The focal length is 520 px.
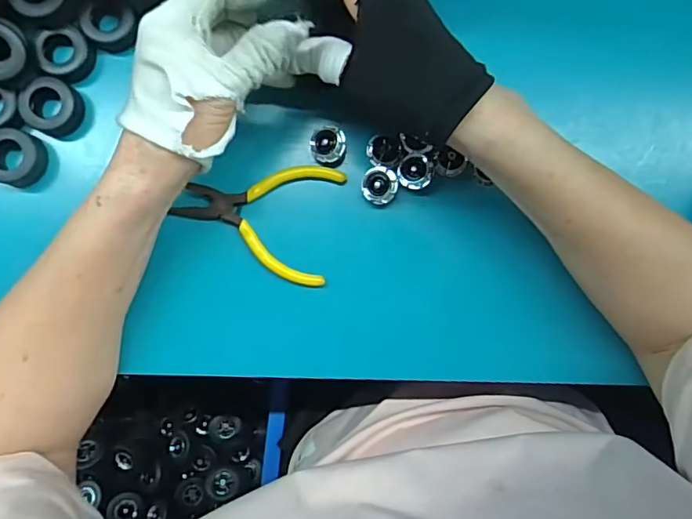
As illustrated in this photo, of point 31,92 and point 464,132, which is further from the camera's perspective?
point 31,92

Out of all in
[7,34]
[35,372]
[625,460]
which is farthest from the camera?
[7,34]

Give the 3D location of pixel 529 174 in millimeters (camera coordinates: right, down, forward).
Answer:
(102, -47, 284)

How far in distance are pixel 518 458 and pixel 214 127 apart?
27.1cm

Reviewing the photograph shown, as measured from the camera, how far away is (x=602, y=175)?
0.922 ft

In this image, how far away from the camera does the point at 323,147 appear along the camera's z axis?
0.358 metres

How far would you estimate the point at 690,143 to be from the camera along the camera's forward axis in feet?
1.168

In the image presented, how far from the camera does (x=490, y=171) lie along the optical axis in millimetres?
294

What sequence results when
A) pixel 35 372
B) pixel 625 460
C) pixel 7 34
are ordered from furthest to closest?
1. pixel 7 34
2. pixel 35 372
3. pixel 625 460

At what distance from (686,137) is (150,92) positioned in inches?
13.86

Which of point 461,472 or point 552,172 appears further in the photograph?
point 461,472

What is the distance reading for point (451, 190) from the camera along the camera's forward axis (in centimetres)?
35.9

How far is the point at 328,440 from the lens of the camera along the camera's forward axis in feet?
1.540

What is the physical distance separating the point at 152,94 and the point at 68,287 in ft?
0.384

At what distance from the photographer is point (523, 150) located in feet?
0.906

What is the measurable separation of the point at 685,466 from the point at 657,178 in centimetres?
20.2

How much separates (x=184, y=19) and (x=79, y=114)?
0.133 m

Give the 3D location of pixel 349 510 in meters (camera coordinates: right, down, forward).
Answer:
(0.003, 0.157, 0.326)

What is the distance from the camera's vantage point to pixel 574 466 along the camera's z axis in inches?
11.55

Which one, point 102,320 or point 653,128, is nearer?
point 102,320

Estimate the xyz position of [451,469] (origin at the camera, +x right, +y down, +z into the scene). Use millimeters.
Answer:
(69, 136, 335)

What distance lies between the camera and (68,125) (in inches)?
14.56

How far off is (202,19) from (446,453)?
30.5 cm
